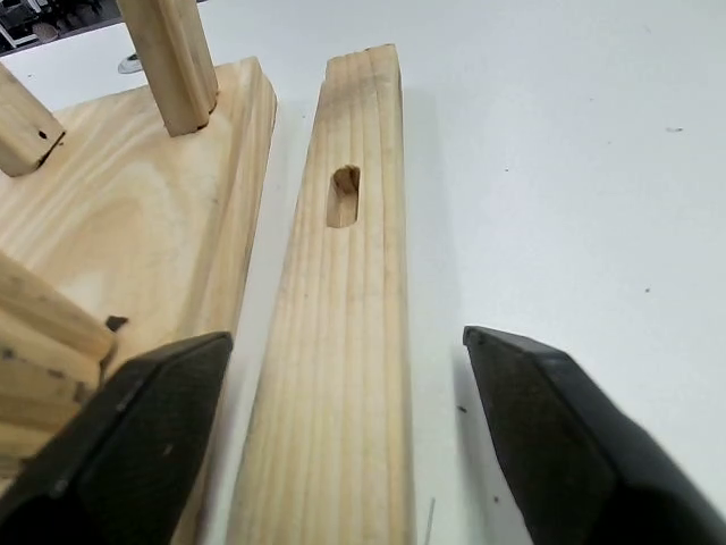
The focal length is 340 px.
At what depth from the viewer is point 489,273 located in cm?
12.5

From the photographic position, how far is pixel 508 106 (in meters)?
0.172

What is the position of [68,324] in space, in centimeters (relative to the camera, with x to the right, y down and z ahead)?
(-7.7, 0.7, 9.1)

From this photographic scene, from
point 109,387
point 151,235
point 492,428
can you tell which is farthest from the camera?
point 151,235

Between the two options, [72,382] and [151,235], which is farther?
[151,235]

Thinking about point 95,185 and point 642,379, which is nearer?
point 642,379

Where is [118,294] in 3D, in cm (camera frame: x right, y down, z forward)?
(-7.9, -0.2, 11.4)

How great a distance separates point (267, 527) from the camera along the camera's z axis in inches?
2.94

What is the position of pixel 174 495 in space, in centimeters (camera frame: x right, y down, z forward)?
(-3.8, 4.1, 7.2)

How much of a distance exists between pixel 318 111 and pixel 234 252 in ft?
0.236

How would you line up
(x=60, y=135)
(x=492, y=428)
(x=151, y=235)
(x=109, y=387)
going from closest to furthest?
(x=109, y=387)
(x=492, y=428)
(x=151, y=235)
(x=60, y=135)

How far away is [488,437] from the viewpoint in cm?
9.7

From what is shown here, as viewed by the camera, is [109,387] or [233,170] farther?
[233,170]

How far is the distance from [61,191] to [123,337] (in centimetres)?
10.0

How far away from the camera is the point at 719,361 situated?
3.86 inches

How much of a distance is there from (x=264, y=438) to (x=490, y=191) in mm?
127

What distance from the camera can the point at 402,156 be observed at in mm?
128

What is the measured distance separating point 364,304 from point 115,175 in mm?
133

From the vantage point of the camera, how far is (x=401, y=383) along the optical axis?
83mm

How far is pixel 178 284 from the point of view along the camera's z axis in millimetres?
112

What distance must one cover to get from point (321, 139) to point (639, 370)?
0.135 meters

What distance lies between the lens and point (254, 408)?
9.1 cm
